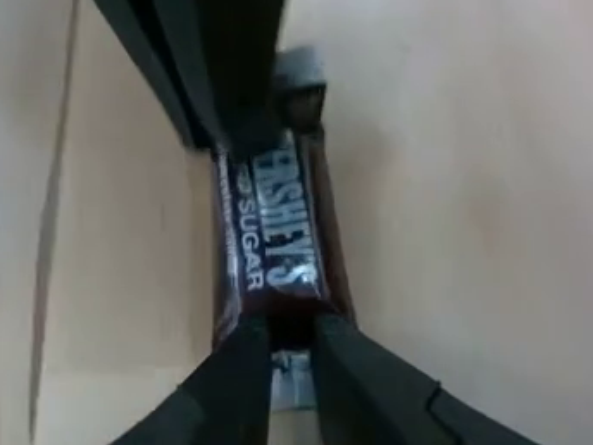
Tell me how far it is between the spot at pixel (492,169) and the dark brown-and-silver candy bar at (273,256). Tell me briefly. Roughly 50 mm in a straight line.
How far is the spot at pixel (311,142) from the spot at pixel (154,19)? Tell me briefly. ~41 mm
Distance of the spot at pixel (235,25) relative to the spot at pixel (369,190)? Tell me briefly. 44 mm or so.
How far from the camera would you say the dark brown-and-silver candy bar at (273,256) is? Tell me briefly. 110 mm or so.
Would the spot at pixel (28,192) be farther from the viewpoint than the spot at pixel (235,25)? Yep.
how far the spot at pixel (492,207) from the spot at pixel (28,192)
Tell me briefly. Roughly 104 mm in a straight line.
